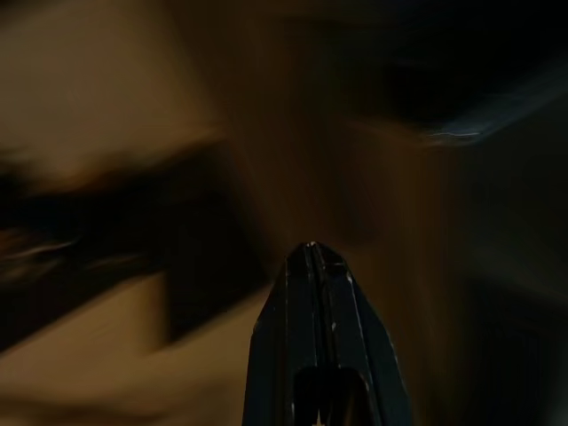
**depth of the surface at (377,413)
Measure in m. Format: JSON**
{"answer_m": 0.061}

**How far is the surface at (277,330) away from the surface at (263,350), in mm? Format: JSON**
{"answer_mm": 5}

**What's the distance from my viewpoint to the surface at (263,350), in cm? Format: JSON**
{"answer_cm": 6.6}

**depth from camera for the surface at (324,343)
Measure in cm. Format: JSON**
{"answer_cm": 7.6}

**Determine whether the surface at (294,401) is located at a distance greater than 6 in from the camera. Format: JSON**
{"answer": false}

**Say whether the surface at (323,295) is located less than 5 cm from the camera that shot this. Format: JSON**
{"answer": false}

